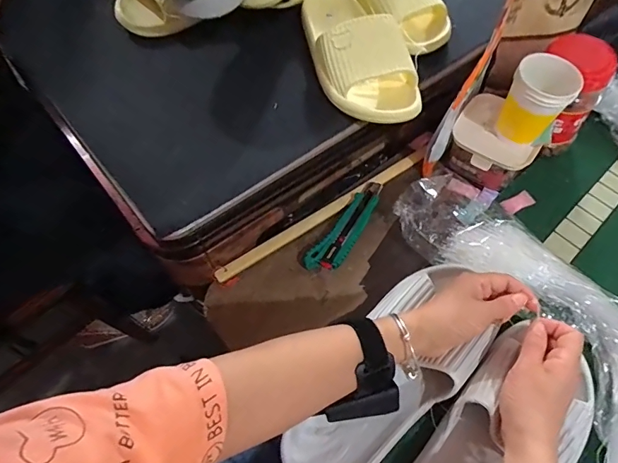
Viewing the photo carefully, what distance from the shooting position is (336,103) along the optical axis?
0.481 m

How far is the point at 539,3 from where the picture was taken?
1.647 ft

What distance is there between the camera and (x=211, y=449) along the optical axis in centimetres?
27.0

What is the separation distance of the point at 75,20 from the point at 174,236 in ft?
1.280

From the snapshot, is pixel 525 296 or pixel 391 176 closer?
pixel 525 296

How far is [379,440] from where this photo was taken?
1.235ft

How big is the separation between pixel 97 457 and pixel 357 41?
1.456 ft

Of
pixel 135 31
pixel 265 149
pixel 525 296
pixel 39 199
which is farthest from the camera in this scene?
pixel 39 199

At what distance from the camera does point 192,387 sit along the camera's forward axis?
26.5 centimetres

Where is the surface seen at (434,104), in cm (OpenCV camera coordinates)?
(17.9, -18.1, 57.1)

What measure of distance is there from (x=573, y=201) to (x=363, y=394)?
407mm

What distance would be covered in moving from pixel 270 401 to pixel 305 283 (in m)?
0.204

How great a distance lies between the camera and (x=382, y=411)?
376 mm

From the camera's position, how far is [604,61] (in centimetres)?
48.0

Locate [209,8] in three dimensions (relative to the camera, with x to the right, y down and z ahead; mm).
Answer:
(-109, -246, 463)

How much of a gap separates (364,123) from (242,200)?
17.7cm

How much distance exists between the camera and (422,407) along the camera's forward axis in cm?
38.5

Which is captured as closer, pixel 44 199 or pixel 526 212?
pixel 526 212

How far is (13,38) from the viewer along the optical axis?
54.0 centimetres

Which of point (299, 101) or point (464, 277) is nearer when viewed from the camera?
point (464, 277)

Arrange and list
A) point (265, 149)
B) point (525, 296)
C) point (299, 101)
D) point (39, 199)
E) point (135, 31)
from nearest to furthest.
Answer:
point (525, 296)
point (265, 149)
point (299, 101)
point (135, 31)
point (39, 199)

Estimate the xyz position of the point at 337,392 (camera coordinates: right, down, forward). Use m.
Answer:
(0.024, 0.129, 0.329)

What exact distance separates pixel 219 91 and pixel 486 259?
0.384 metres
